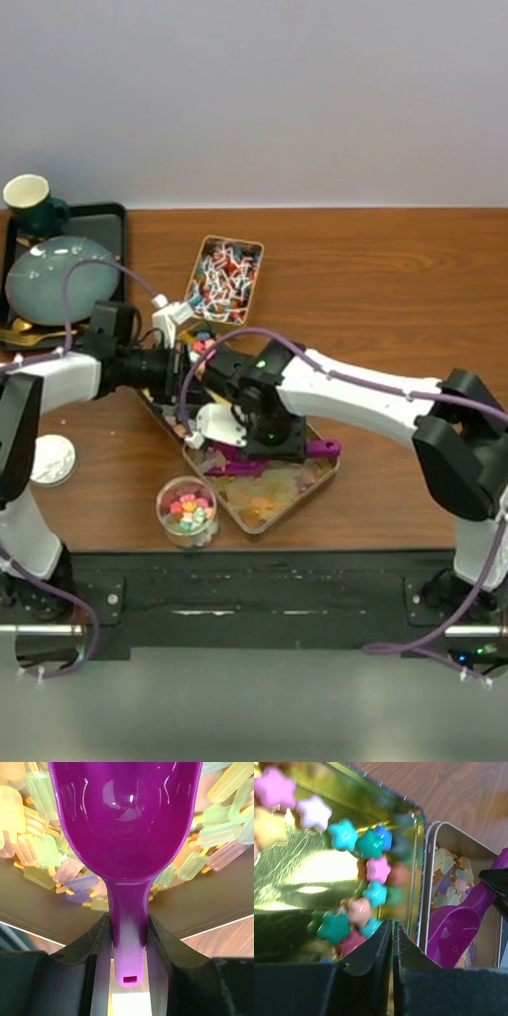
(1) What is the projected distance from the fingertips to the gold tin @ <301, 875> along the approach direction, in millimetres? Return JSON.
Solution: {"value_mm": 23}
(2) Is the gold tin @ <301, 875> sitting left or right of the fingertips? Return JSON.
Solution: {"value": "left"}
